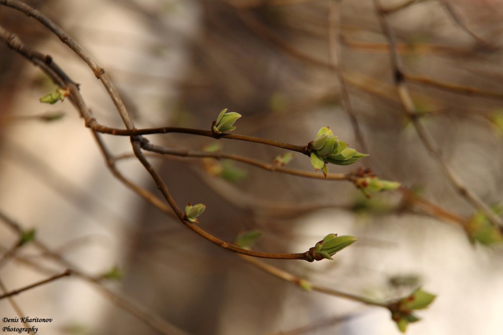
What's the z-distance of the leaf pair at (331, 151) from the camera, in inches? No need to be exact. 9 inches
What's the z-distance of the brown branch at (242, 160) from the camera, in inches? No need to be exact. 11 inches
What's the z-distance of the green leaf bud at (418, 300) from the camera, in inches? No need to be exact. 11 inches
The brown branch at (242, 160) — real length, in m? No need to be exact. 0.09 meters
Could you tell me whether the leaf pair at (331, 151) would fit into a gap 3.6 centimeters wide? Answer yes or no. Yes
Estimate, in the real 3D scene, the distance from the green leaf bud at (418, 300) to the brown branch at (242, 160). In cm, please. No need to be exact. 10 centimeters
